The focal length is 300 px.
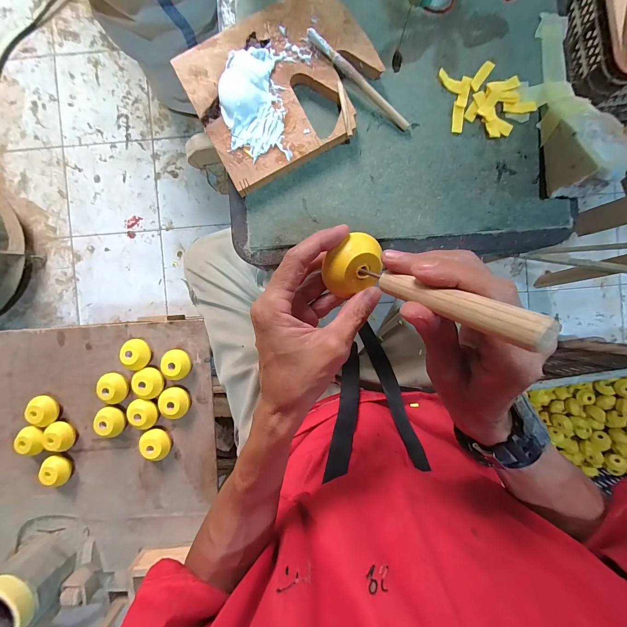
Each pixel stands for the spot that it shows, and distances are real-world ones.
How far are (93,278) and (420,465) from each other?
3.702ft

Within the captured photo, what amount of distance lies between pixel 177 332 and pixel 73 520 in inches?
15.23

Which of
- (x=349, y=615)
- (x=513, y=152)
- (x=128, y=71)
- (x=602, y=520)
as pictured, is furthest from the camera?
(x=128, y=71)

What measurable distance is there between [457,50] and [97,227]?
43.99 inches

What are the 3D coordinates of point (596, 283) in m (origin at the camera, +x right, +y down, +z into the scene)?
(0.931, -0.099, 0.987)

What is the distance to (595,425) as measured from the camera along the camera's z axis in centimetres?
87.3

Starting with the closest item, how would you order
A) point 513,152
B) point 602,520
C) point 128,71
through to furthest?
point 602,520, point 513,152, point 128,71

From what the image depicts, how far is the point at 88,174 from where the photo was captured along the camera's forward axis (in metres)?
1.00

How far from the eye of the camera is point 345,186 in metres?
0.32

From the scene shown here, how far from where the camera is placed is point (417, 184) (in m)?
0.32

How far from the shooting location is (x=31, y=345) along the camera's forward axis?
0.52 meters

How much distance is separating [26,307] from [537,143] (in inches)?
56.19

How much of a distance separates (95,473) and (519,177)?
0.75m

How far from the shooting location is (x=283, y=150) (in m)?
0.30

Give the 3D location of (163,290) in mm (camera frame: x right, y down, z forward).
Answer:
(-508, -77, 1014)

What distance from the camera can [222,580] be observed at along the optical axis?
0.817 ft

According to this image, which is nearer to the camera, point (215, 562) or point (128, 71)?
point (215, 562)

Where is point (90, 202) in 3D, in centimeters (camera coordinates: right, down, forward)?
(-74.2, -36.8, 99.8)

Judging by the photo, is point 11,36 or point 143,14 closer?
point 143,14

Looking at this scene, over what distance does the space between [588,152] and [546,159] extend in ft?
0.16

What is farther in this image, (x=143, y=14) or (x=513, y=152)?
(x=143, y=14)

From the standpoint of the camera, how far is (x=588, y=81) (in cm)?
73.1

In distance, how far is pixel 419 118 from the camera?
31.5 centimetres
